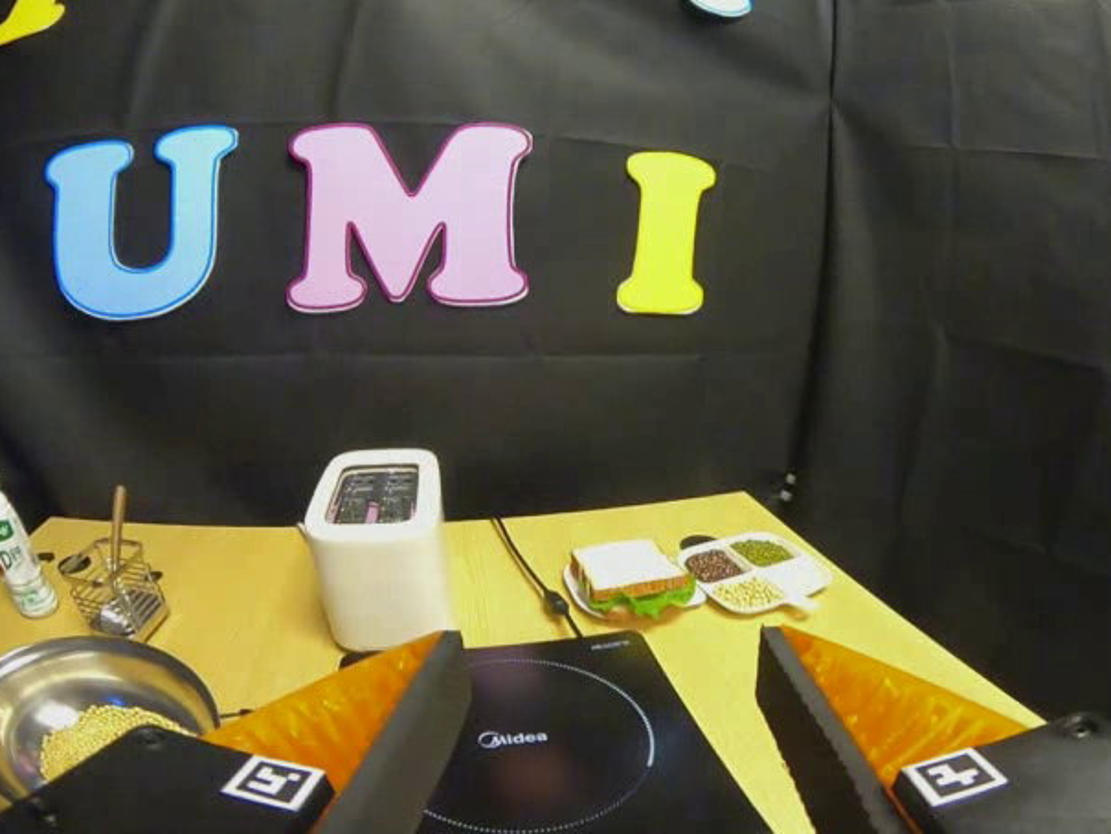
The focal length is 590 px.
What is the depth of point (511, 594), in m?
0.64
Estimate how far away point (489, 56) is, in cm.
81.1
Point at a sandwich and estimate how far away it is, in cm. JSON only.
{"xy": [628, 577], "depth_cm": 59.9}
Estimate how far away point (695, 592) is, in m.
0.59
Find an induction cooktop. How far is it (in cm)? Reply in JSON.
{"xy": [579, 825], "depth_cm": 28.7}
